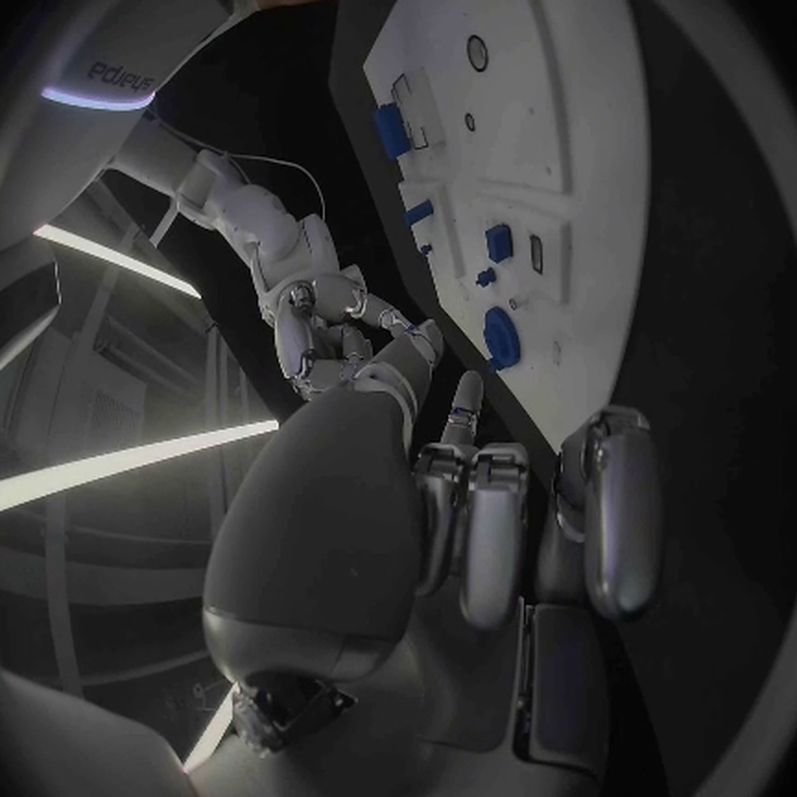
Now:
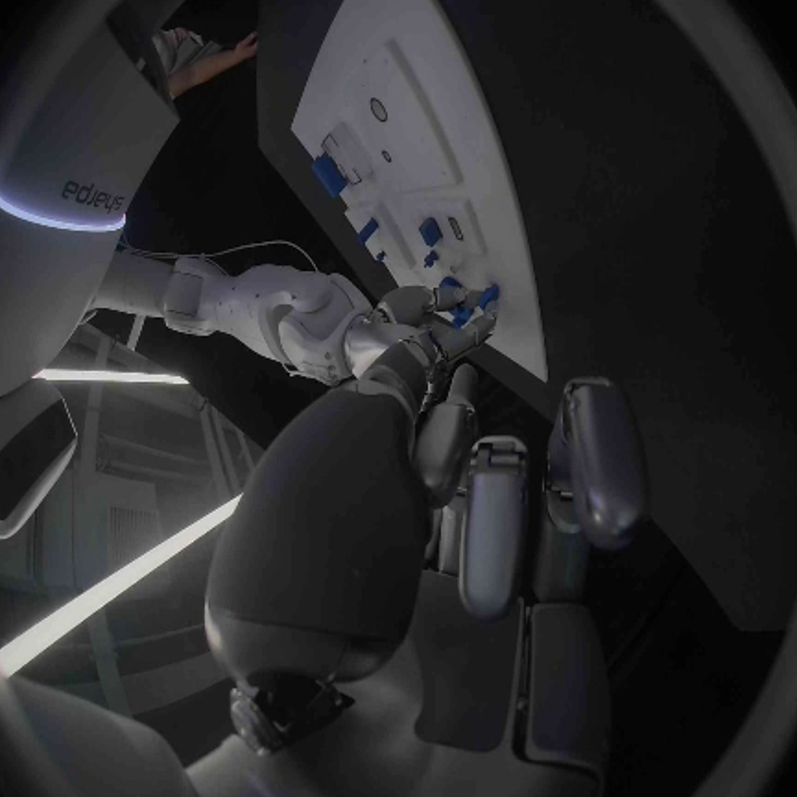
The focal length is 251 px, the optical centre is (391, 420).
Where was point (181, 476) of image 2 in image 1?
[174, 387]
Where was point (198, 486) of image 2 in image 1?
[188, 403]
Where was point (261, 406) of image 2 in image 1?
[266, 352]
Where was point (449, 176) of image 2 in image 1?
[554, 177]
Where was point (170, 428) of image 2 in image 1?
[176, 336]
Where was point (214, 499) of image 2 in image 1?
[202, 422]
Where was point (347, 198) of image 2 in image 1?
[405, 166]
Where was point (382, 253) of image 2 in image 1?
[429, 247]
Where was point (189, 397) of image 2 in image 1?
[201, 313]
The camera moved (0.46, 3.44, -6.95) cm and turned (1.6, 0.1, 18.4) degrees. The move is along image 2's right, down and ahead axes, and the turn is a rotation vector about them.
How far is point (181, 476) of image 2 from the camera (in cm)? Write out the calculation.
Same point in image 1: (174, 387)
Lens distortion: too large to triangulate
Depth ≈ 224.4 cm
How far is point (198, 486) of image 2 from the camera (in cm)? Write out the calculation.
Same point in image 1: (188, 403)
Lens distortion: too large to triangulate
Depth ≈ 236.0 cm
